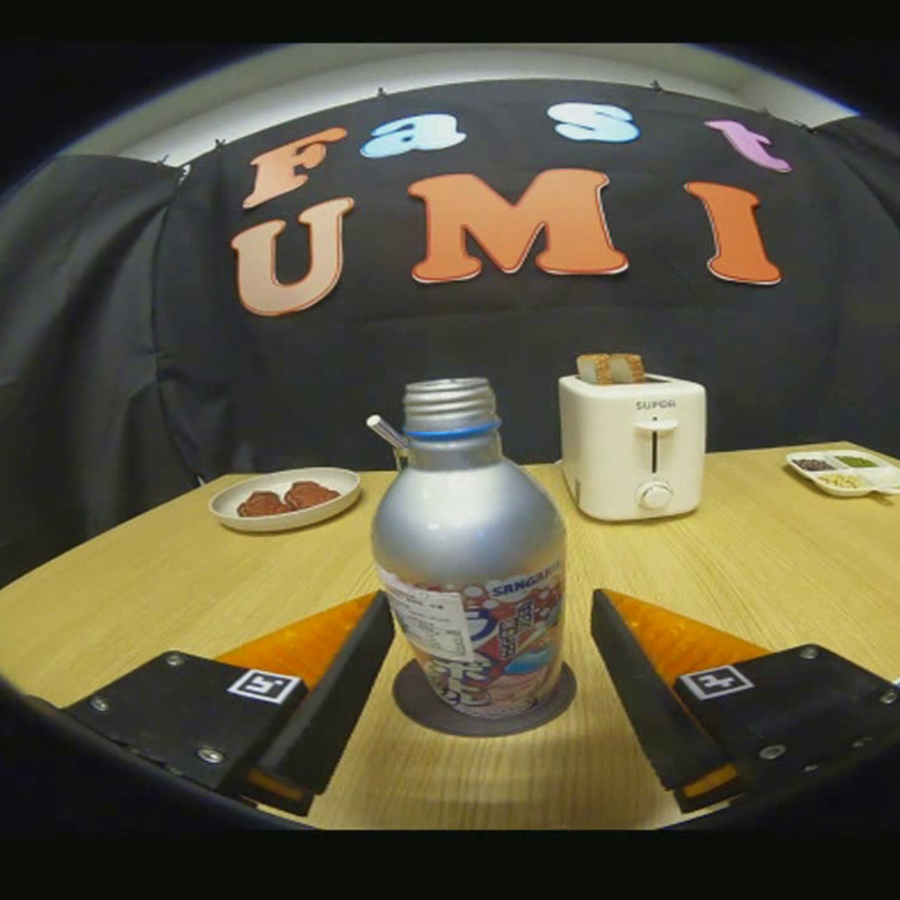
object width the silver metal bottle (meters)	0.066
the white plate depth from viewpoint (meters)	0.538
distant one of the silver metal bottle, the white toaster	white toaster
the wooden table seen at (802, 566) camera depth (meters)	0.256
